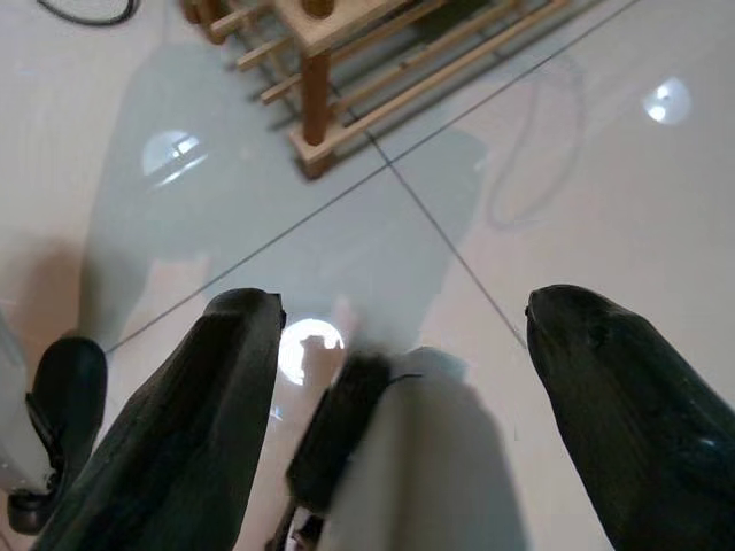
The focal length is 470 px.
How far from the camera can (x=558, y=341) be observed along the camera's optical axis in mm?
85

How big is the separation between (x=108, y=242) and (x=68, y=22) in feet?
0.922

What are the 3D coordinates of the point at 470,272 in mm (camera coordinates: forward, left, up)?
(570, -130, 6)

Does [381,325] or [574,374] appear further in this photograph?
[381,325]

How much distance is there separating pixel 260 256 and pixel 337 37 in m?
0.310

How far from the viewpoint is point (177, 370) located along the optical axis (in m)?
0.067

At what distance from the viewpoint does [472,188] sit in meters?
0.585

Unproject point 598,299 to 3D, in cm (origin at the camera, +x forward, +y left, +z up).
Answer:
(8.2, -4.2, -0.4)

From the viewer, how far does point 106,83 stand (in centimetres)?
55.5

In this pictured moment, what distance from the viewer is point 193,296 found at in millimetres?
537

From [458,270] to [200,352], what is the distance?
1.701ft

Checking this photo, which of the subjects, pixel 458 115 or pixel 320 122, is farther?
pixel 458 115

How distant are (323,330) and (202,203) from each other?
0.210 m

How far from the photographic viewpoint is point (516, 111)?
1.982 feet

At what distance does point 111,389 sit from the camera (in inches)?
20.25

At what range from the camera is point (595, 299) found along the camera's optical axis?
82 mm

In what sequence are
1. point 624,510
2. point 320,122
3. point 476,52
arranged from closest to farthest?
point 624,510 < point 320,122 < point 476,52

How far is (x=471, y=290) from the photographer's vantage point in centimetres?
56.5

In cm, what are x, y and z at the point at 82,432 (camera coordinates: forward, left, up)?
(49.0, 30.2, -16.5)

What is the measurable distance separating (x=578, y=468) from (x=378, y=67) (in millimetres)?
616

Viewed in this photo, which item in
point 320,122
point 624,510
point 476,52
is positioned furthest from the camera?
point 476,52

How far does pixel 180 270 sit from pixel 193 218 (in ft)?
0.209

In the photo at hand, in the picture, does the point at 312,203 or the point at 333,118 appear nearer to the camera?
the point at 333,118
